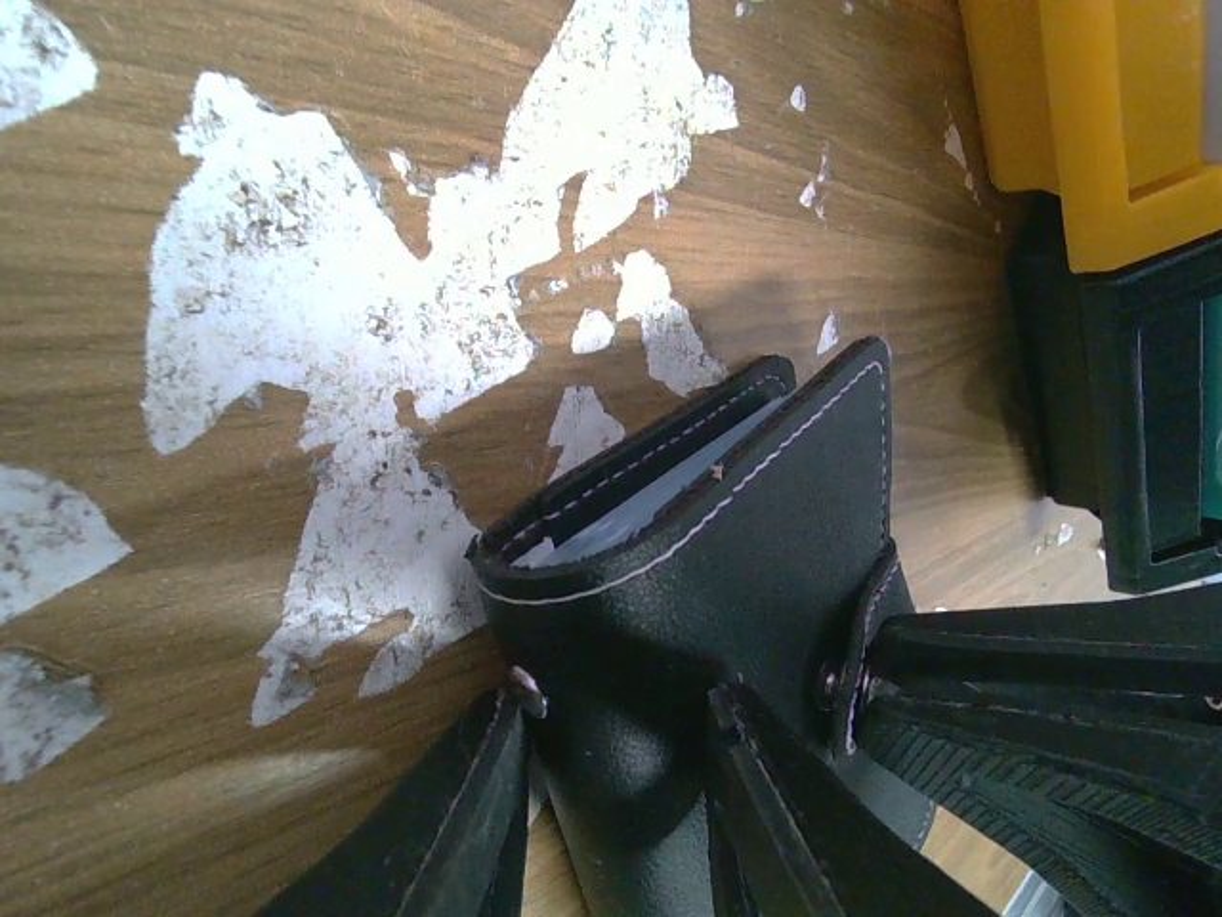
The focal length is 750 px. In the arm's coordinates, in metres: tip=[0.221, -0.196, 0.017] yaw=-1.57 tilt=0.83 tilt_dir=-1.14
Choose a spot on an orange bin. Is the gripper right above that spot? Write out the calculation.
Orange bin: pixel (1089, 85)
Going straight down, the gripper lands at: (614, 735)
Offset right in the image ≈ 0.105 m
Offset up in the image ≈ 0.098 m
Image right, in the arm's axes = (cos(yaw), sin(yaw)) = (cos(-1.57), sin(-1.57)) = (0.001, -1.000)
Image up, in the arm's axes = (-sin(yaw), cos(yaw)) = (1.000, 0.001)
Move = offset right × image right + offset up × image up = 0.105 × (0.001, -1.000) + 0.098 × (1.000, 0.001) = (0.098, -0.105) m
Target = tip + move = (0.221, -0.196) + (0.098, -0.105) = (0.319, -0.301) m
Length of the move = √(0.098² + (-0.105)²) = 0.144 m
Lined up (within 0.02 m)? 0.144 ≥ 0.02, so no
